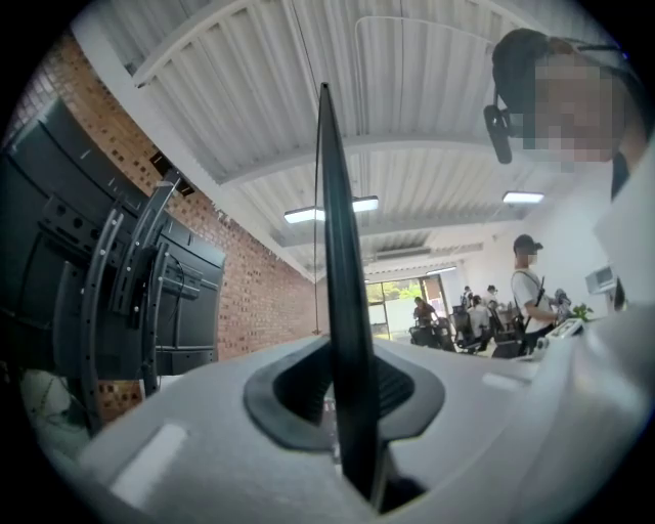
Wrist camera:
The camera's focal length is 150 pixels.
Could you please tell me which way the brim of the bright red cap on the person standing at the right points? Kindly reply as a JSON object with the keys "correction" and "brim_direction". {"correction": "The cap is dark, not bright red.", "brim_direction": "toward the right of the photo"}
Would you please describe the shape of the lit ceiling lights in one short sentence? The lit ceiling lights are long, narrow rectangles.
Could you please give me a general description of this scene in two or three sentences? This is a wide, fisheye view of a large indoor room with a ribbed white ceiling and a brick wall on the left. Large dark panels on a frame stand at the left, and a thin dark upright piece rises in the middle foreground. Several people are at the right and in the background, where large windows let in daylight.
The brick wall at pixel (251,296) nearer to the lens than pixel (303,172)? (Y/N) N
